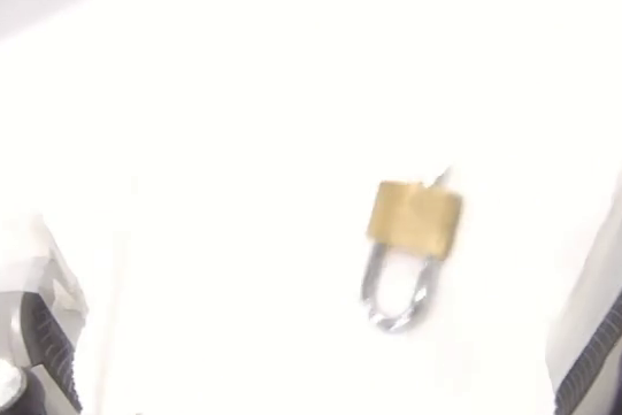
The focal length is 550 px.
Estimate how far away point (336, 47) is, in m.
0.343
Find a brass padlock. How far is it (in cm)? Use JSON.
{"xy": [415, 218], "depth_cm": 28.6}
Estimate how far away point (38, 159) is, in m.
0.472
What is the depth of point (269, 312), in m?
0.322
